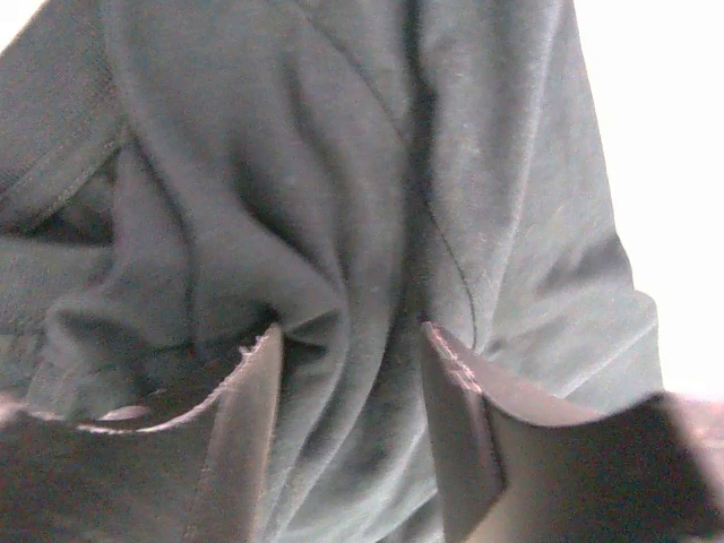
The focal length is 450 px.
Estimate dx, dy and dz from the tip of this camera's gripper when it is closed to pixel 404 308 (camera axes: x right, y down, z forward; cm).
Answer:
(1.8, -0.6, 0.8)

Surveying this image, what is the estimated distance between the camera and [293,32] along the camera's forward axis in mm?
119

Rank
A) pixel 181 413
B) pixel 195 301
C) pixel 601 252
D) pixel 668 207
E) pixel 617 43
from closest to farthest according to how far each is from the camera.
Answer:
pixel 181 413 → pixel 195 301 → pixel 617 43 → pixel 601 252 → pixel 668 207

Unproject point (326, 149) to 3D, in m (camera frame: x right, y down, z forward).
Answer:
(-0.011, -0.037, 0.131)

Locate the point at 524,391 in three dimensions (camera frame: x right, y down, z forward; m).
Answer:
(0.031, 0.023, 0.085)

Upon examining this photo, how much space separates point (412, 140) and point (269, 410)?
92 millimetres

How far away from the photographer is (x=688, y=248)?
0.866 ft

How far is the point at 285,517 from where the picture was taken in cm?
16.0

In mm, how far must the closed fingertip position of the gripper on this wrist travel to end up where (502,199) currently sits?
68

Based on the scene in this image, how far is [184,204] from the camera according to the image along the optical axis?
0.380 feet

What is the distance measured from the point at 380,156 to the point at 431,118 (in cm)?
2.1

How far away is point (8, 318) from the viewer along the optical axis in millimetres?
110

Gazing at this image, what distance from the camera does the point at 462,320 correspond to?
0.522 feet

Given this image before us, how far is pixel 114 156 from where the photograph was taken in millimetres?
112

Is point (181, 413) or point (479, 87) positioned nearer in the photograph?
point (181, 413)

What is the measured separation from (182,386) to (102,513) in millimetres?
42

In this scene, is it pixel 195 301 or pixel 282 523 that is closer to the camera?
pixel 195 301

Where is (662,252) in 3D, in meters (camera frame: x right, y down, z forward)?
(0.171, -0.012, 0.251)

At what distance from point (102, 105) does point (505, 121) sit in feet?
0.386

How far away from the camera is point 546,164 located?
0.175 meters

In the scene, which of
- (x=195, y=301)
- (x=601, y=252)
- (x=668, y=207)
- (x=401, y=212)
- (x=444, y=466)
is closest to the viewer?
(x=444, y=466)

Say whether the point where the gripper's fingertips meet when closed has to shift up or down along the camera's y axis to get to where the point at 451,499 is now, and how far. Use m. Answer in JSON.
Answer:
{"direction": "down", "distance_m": 0.030}

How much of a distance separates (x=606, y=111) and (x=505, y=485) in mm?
180

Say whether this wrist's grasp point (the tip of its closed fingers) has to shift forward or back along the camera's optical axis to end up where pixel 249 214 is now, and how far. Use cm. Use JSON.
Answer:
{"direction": "back", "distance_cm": 2.4}

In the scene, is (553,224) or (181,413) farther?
(553,224)

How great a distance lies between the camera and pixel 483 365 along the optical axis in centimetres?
10.0

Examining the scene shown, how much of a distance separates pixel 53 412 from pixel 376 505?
0.429 feet
